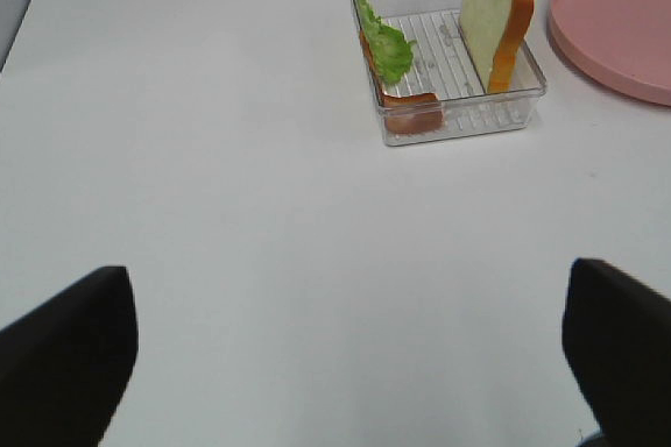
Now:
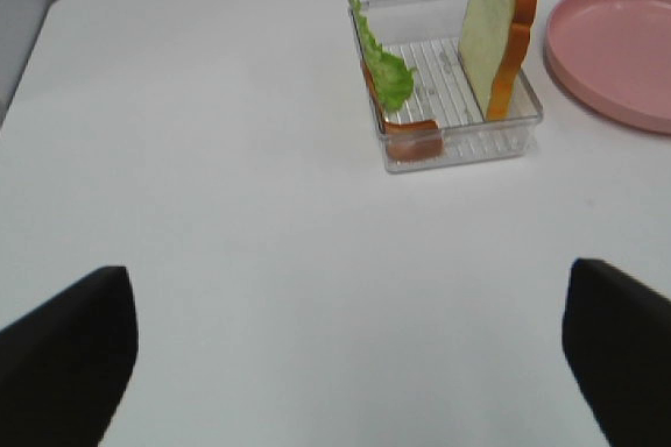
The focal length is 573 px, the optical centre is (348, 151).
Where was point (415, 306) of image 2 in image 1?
[414, 281]
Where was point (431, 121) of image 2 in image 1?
[431, 94]
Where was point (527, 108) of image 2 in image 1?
[529, 81]
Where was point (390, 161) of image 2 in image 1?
[389, 134]
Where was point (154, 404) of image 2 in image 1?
[148, 379]
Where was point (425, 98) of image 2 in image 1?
[425, 71]
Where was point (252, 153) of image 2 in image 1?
[247, 127]
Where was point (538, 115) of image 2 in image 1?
[541, 87]
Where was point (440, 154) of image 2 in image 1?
[440, 127]
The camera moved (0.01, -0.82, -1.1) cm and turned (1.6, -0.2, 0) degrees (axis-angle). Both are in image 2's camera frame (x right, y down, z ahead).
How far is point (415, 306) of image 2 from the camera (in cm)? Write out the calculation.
Same point in image 1: (414, 281)
Lens distortion: small
With the camera's turn undone = (414, 281) rotated by (-1.6, 0.2, 0) degrees = (416, 298)
Shift in y = 298 - 306 = -8 px, too small to triangulate
Depth by eye: about 40.5 cm
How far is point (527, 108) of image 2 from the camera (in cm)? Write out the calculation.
Same point in image 1: (529, 81)
Lens distortion: small
With the camera's turn undone = (529, 81) rotated by (-1.6, 0.2, 0) degrees = (531, 97)
Shift in y = 97 - 108 = -11 px
Pixels from centre = 97 - 151 = -54 px
Depth = (focal length * move down - pixels from centre * move ahead) / shift = (573 * (-0.82) - (-54) * (-1.1)) / (-11) = (-469.86 - 59.4) / (-11) = -529.26 / (-11) = 48.1 cm
